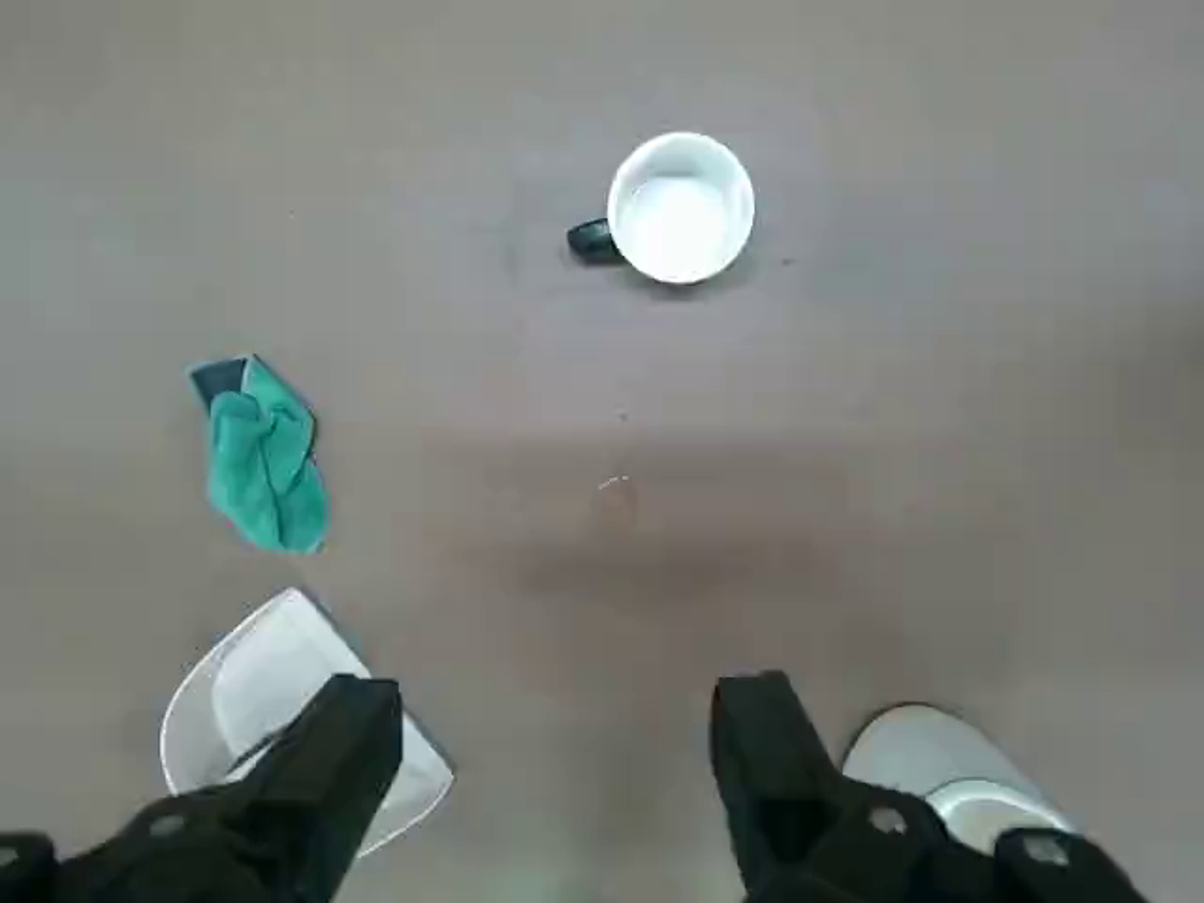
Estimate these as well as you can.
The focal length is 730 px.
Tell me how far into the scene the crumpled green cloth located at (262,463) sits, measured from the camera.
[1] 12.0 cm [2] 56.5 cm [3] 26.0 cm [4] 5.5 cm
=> 2
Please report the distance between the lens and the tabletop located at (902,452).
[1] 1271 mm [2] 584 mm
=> 2
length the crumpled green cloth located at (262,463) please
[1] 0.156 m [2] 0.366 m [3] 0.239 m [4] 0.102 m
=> 1
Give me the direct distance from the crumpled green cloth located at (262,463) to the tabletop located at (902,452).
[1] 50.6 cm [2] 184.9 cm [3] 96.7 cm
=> 1
